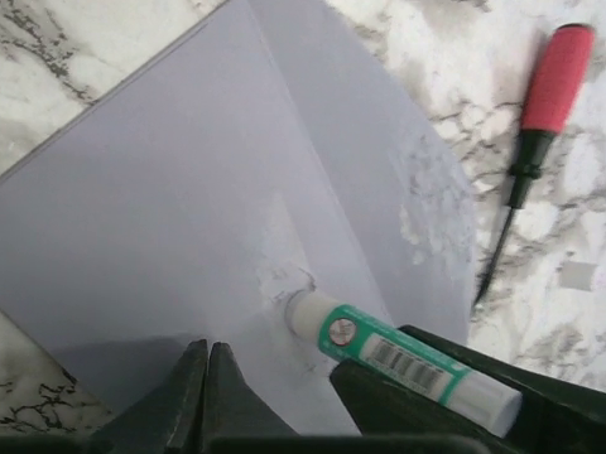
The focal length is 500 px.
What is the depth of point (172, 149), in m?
0.142
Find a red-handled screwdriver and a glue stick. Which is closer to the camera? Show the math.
Red-handled screwdriver: pixel (558, 77), depth: about 25.6 cm
Glue stick: pixel (342, 329), depth: about 16.4 cm
Compare the depths: 16.4 < 25.6
Answer: glue stick
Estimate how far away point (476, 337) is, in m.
0.291
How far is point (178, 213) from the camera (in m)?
0.147
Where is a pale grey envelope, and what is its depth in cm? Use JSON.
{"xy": [260, 164], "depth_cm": 16.3}
